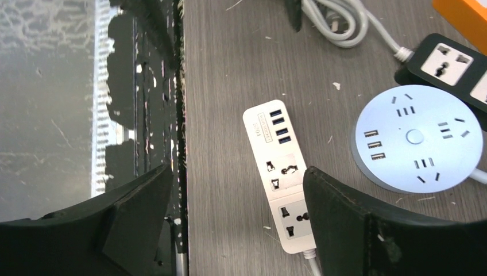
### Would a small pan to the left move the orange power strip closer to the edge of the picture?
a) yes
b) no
a)

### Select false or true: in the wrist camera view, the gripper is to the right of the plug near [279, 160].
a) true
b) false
b)

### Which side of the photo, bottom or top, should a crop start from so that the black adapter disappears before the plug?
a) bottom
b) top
b)

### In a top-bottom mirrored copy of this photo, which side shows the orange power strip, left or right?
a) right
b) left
a)

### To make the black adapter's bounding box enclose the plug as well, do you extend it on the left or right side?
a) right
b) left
b)

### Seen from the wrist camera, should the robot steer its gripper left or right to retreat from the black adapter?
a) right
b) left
b)

